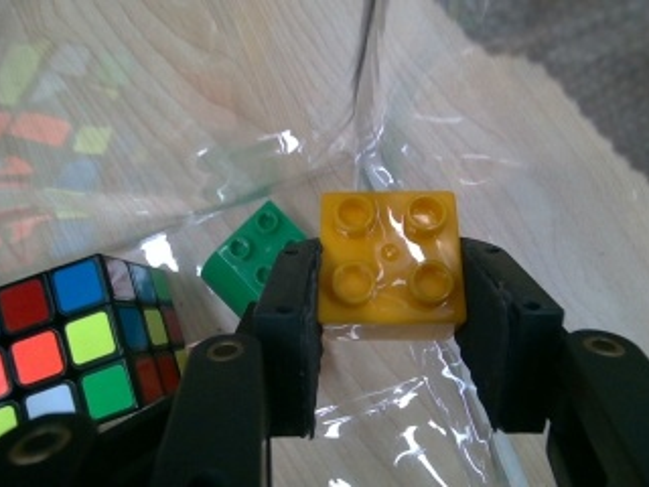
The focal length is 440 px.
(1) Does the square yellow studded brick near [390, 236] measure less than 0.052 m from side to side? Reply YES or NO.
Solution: YES.
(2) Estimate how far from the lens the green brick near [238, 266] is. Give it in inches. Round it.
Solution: 7 in or so.
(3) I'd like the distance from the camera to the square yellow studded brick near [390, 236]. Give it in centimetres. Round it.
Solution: I'd say 10 cm.
